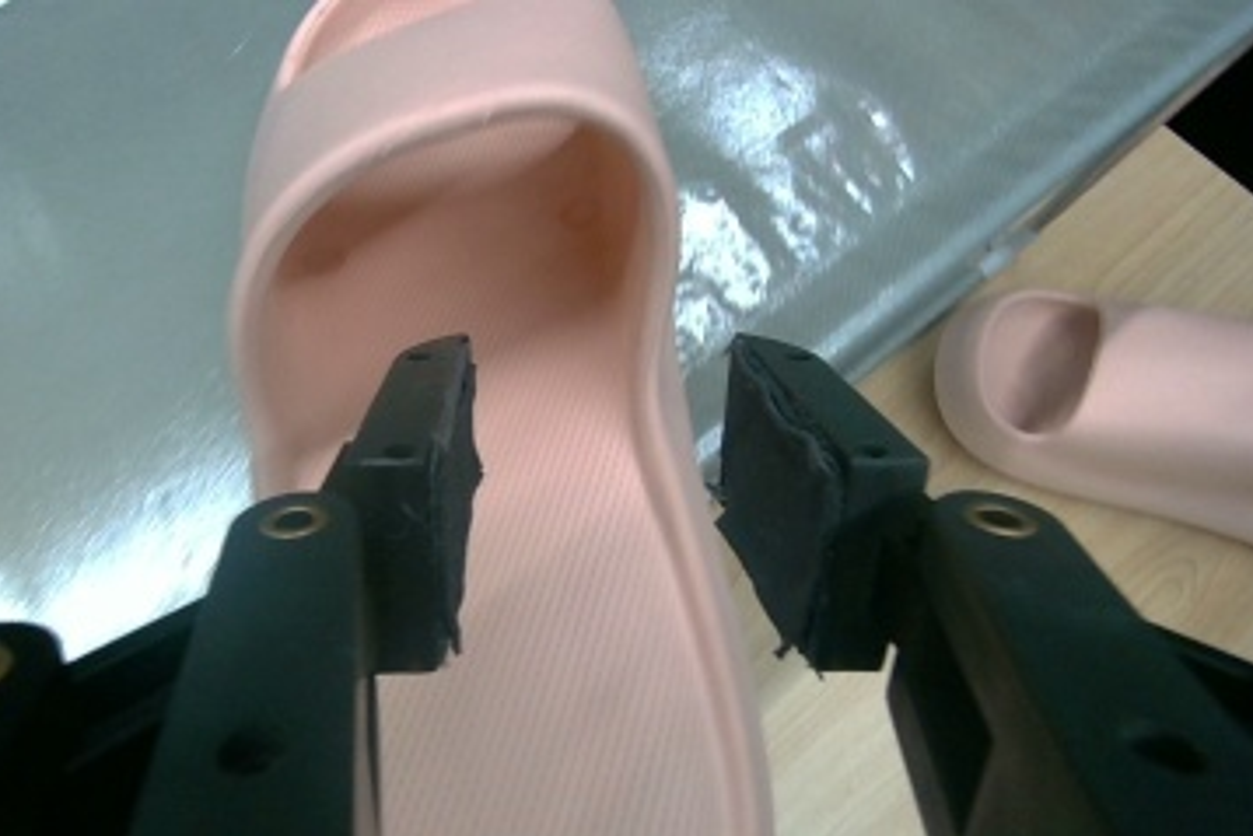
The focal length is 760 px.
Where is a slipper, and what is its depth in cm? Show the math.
Pixel: (1118, 400)
Endpoints: (1106, 502), (1137, 305)
Span in pixels = √((1137 - 1106)² + (502 - 305)²) = 199 px
Real span ≈ 9.5 cm
Distance from the camera = focal length · real span / span in pixels = 760 · 9.5 / 199 = 36.3 cm
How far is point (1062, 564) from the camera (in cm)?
6.8
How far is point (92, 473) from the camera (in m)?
0.185
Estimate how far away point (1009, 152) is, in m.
0.219
